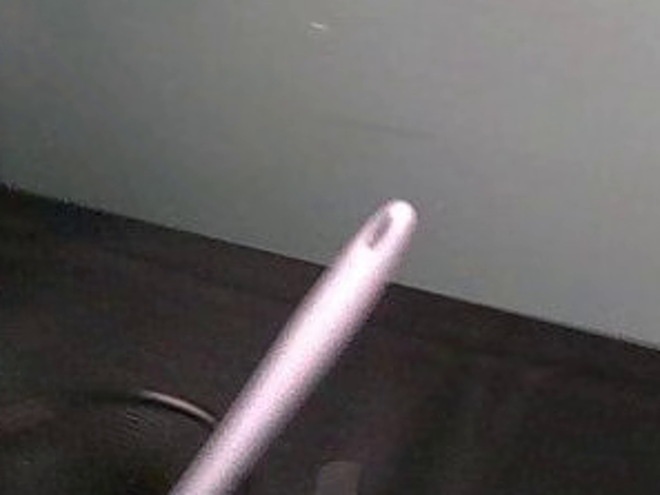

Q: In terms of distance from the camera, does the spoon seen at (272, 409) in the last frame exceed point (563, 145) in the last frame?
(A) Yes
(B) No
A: (B)
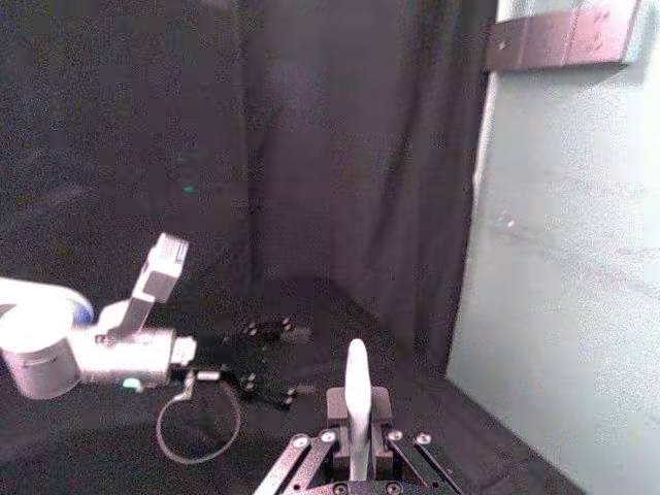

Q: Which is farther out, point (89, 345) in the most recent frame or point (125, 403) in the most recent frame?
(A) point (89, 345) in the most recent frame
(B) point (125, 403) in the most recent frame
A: (B)
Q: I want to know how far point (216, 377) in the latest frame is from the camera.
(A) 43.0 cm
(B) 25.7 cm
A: (A)
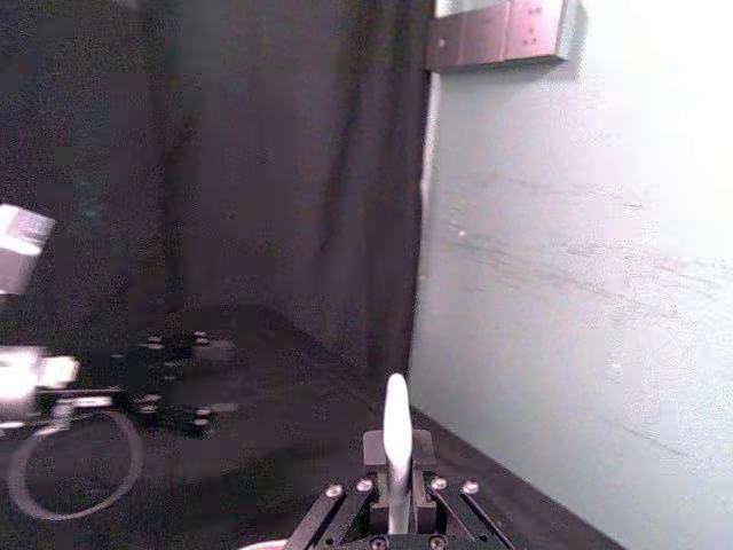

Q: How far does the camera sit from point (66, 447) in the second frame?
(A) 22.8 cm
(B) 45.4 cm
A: (B)
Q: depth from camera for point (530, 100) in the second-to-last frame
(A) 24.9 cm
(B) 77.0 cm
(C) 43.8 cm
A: (B)
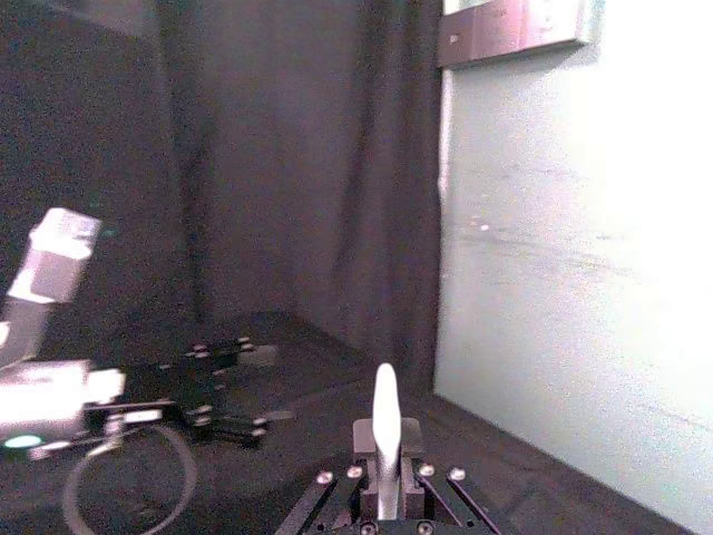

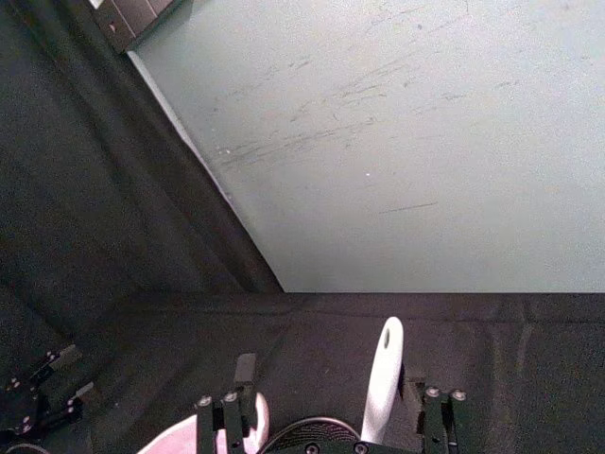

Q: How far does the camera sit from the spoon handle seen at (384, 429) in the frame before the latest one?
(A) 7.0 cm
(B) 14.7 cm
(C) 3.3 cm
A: (B)
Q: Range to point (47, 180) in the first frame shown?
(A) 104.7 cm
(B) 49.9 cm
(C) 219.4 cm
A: (A)
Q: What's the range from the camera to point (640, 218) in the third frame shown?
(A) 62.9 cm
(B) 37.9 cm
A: (A)
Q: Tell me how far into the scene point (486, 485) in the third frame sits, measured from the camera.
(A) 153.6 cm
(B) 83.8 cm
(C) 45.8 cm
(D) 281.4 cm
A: (C)
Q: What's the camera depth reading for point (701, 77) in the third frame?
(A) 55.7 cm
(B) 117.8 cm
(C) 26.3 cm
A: (A)
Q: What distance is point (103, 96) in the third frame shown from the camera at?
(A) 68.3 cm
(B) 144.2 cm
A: (A)
